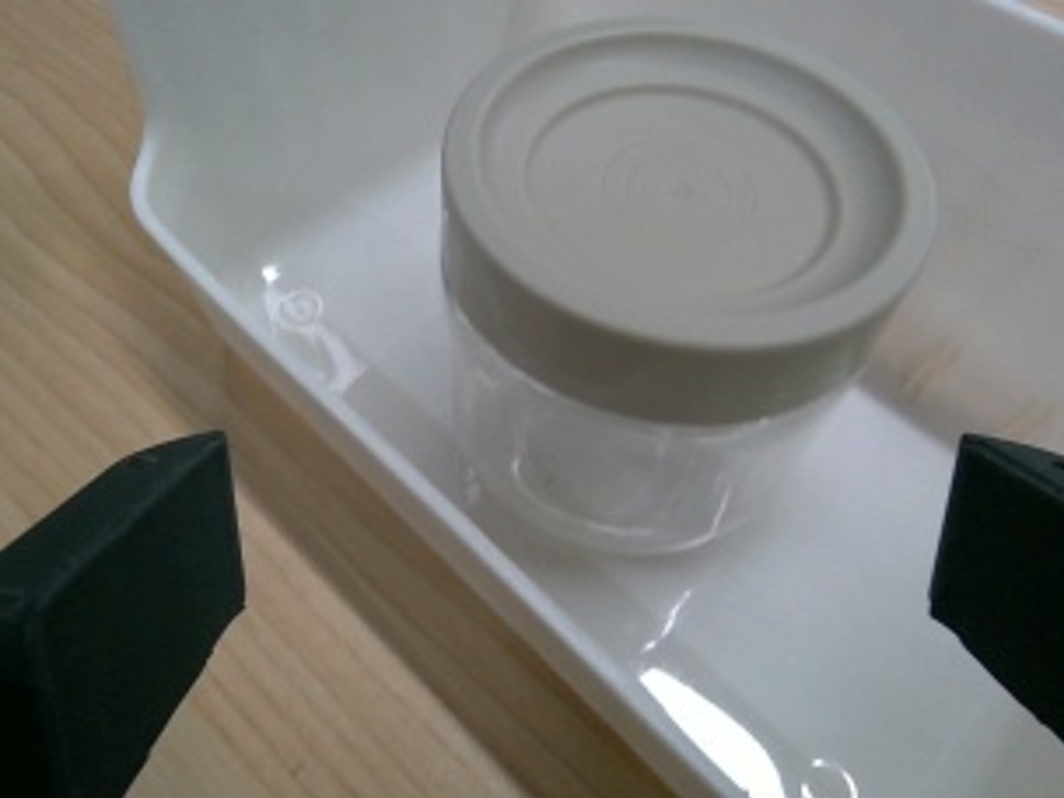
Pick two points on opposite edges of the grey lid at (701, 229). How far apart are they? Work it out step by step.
Actual size ≈ 7.1 cm
Endpoints: (445, 171), (913, 277)
Size in pixels = √((913 - 445)² + (277 - 171)²) = 480 px
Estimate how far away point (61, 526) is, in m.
0.069
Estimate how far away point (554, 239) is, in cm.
11.5
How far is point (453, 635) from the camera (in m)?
0.170
